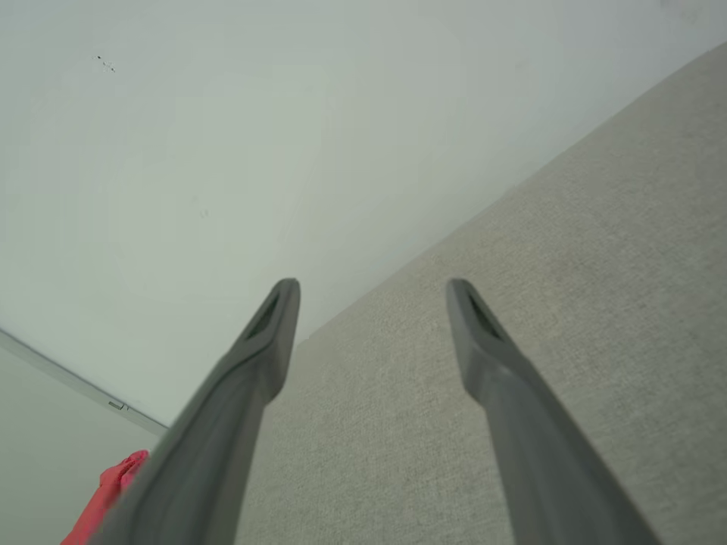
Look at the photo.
Input: Straight-line distance, pixel (x=8, y=381) to pixel (x=143, y=238) (inches)? Tell me briefly.
Output: Somewhere around 21.3 inches.
Input: Calculate the distance from pixel (x=429, y=132) to pixel (x=547, y=478). Give it in inches. Tell me briefly.
Output: ~23.2 inches
Input: Find the distance between pixel (x=8, y=381) and the camera. Give it in inches. Answer in a sentence.
Output: The camera is 33.7 inches from pixel (x=8, y=381).
Input: Which has more distance from the camera: pixel (x=547, y=478) or pixel (x=359, y=102)? Answer in a sentence.
Output: Pixel (x=359, y=102) is the more distant one.
Input: From the camera, how far is pixel (x=429, y=132) (inches)? Tell me briefly.
Output: Estimated at 22.9 inches.
Input: Depth reading at pixel (x=143, y=238) (inches)? Tell me briefly.
Output: 28.9 inches, roughly.
Input: Does pixel (x=711, y=281) or pixel (x=517, y=153) sit farther from the camera? Answer in a sentence.
Output: The more distant is pixel (x=517, y=153).
